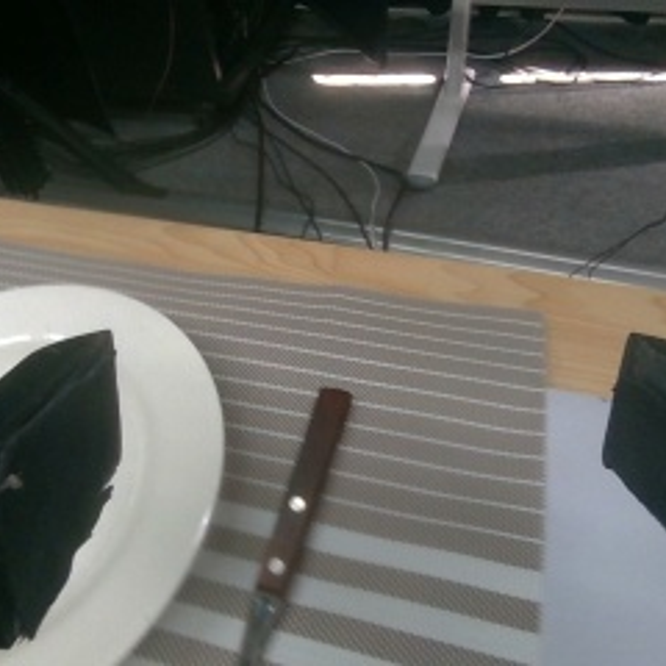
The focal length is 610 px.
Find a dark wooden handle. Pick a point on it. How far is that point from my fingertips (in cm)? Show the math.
Where the fingertips would meet: at (349, 367), depth ≈ 11.2 cm
Dark wooden handle: at (334, 403), depth ≈ 28.5 cm
Forward = object depth − fingertip depth = 28.5 − 11.2 = 17.3 cm
Right of the fingertips ≈ 0.7 cm
Down from the fingertips ≈ 2.7 cm
Total distance = √(forward² + right² + down²) = √(17.3² + 0.7² + 2.7²) = 17.5 cm
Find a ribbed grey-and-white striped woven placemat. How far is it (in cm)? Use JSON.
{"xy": [417, 589], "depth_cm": 23.6}
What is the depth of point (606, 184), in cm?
131.2
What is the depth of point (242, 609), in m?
0.238
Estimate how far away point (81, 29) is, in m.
1.265
